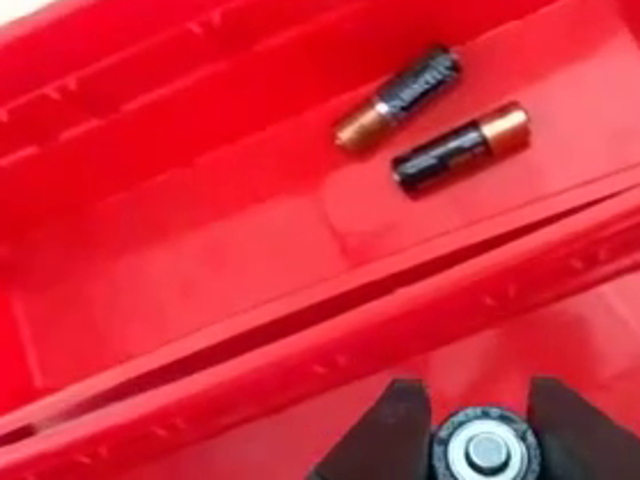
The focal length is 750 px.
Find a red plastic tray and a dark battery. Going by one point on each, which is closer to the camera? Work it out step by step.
Red plastic tray: at (79, 290), depth ~ 28.8 cm
Dark battery: at (492, 136), depth ~ 25.4 cm
Compare the depths: 25.4 < 28.8
Closer: dark battery
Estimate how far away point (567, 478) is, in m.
0.082
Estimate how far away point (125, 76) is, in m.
0.217
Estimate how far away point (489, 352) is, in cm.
25.8
